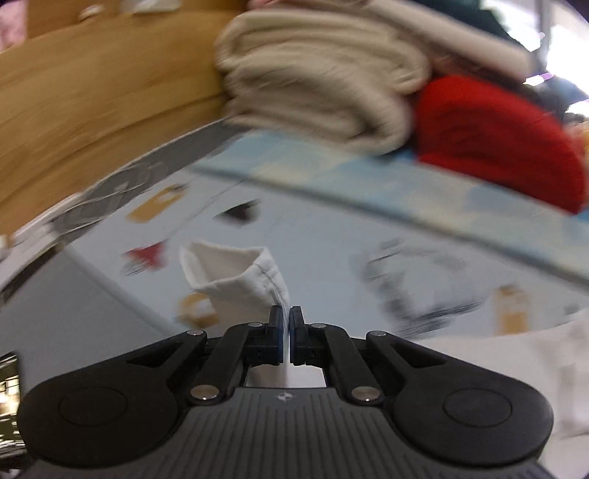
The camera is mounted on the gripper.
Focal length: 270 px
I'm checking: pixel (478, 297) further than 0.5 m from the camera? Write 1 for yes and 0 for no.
0
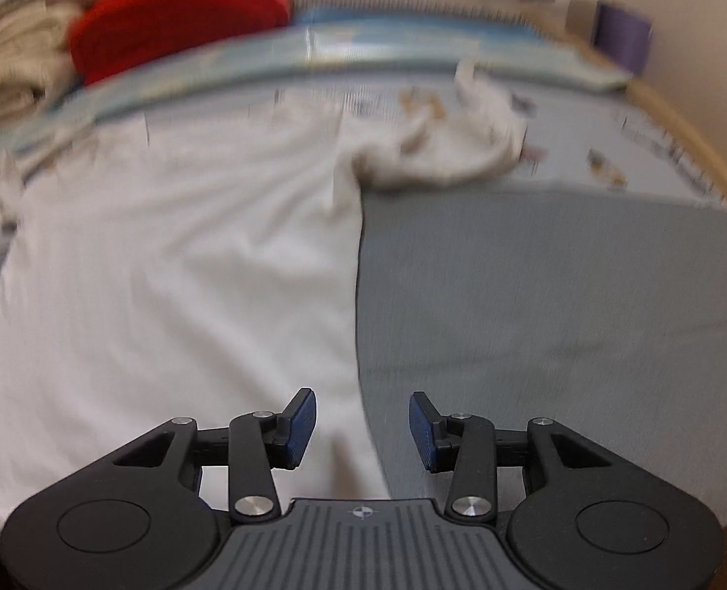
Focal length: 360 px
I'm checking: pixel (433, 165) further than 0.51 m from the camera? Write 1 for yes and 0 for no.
0
